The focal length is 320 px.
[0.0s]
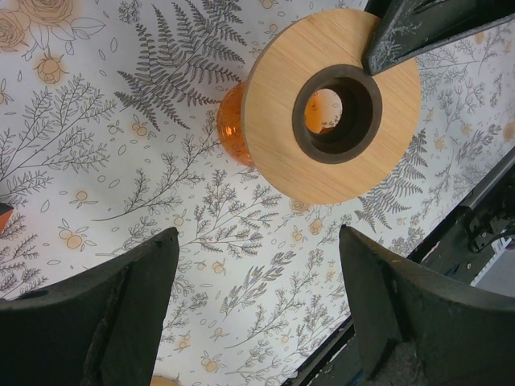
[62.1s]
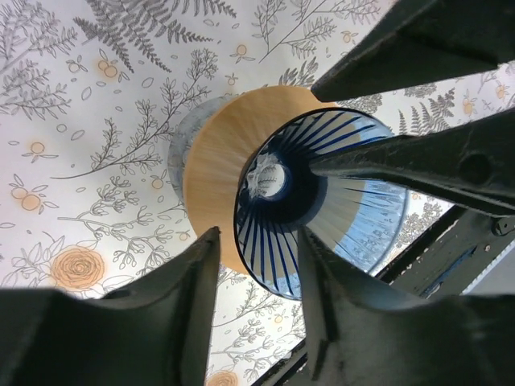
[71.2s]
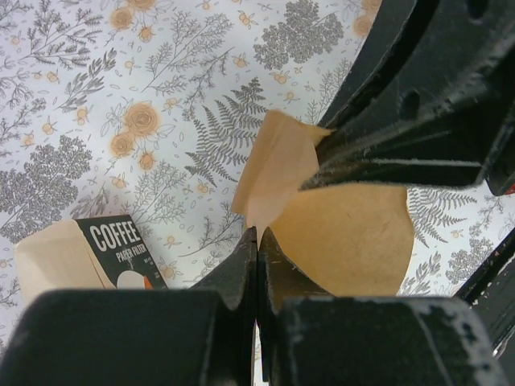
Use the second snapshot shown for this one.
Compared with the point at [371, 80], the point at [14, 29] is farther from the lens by eight centimetres.
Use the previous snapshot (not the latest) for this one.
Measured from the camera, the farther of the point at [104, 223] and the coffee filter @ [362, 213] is the point at [104, 223].
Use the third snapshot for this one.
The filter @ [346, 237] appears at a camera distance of seventeen centimetres.
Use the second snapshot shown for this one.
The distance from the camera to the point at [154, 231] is twenty-eight centimetres.
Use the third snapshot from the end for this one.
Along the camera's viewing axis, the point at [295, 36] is seventeen centimetres out.
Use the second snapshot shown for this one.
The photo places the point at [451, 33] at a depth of ten centimetres.
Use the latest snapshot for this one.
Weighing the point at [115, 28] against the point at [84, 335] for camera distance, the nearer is the point at [84, 335].
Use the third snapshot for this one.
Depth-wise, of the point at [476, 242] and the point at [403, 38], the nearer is the point at [403, 38].
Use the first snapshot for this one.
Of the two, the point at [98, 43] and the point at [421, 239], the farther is the point at [421, 239].
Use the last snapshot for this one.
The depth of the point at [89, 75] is forty-one centimetres.
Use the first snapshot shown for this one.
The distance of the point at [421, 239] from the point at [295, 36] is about thirty-nine centimetres.
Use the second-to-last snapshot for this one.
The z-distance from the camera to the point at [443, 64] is twelve centimetres.
